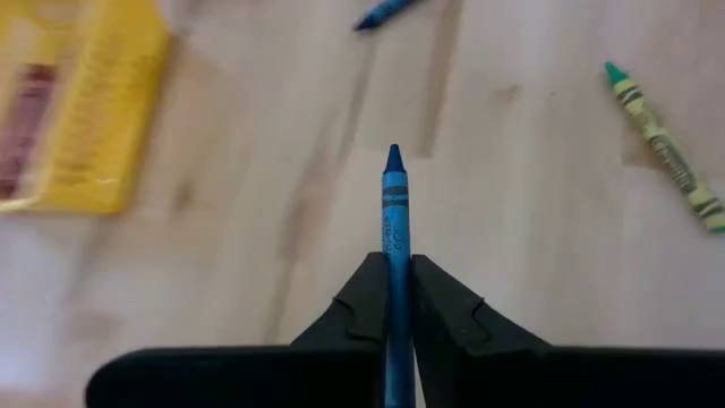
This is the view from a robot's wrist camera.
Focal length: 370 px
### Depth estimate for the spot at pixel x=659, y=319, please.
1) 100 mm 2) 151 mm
2

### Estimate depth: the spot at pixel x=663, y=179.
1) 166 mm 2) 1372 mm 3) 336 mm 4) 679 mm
1

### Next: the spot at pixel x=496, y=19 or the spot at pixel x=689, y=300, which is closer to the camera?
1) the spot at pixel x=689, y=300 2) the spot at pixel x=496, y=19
1

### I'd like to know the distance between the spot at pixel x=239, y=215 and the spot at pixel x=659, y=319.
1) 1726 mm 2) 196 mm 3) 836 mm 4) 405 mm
2

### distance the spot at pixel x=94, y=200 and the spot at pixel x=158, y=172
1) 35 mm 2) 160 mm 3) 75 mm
1

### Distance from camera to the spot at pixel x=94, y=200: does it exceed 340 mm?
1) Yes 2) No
2

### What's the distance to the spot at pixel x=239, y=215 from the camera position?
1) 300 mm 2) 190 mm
2

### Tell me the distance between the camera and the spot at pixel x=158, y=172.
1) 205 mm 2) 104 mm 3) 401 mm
1

